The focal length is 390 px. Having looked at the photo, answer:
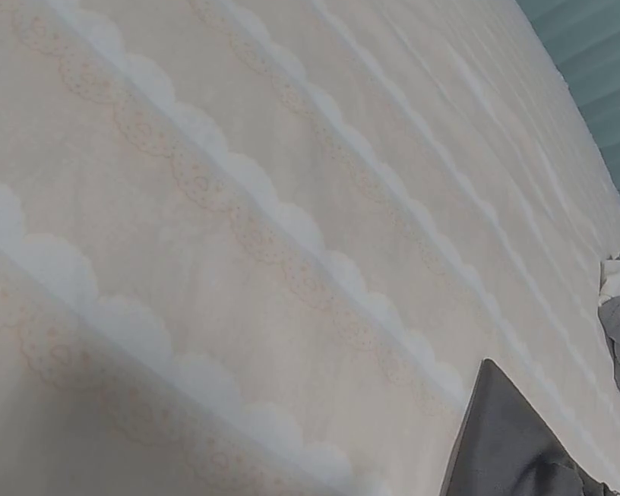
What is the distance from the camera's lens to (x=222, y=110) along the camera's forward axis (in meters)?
0.168

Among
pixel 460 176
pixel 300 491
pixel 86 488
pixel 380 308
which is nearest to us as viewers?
pixel 86 488

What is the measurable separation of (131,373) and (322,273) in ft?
0.289

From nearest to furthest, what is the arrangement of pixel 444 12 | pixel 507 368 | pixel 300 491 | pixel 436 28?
pixel 300 491 → pixel 507 368 → pixel 436 28 → pixel 444 12

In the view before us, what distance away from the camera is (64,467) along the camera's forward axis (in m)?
0.086

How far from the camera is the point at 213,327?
131 mm

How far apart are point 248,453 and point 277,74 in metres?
0.174

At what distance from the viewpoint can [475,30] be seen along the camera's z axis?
0.473 m

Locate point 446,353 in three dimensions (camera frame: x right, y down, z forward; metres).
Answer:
(0.075, 0.057, 0.203)

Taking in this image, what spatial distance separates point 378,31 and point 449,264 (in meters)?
0.185

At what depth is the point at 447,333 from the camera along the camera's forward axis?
0.210m

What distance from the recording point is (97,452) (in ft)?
0.306

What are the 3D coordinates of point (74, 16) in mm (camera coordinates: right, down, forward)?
(-94, -95, 138)

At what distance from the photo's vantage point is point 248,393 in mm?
129

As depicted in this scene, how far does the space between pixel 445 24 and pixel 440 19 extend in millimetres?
10

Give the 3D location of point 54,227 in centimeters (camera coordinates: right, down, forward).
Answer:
(-7.7, -0.9, 11.0)

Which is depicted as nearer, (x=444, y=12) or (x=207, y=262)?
(x=207, y=262)

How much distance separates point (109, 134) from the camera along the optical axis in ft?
0.435

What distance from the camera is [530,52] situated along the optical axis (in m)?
0.750

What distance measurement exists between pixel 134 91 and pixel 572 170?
694mm

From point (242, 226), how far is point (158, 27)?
9.8 centimetres

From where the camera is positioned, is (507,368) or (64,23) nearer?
(64,23)

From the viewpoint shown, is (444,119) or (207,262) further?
(444,119)
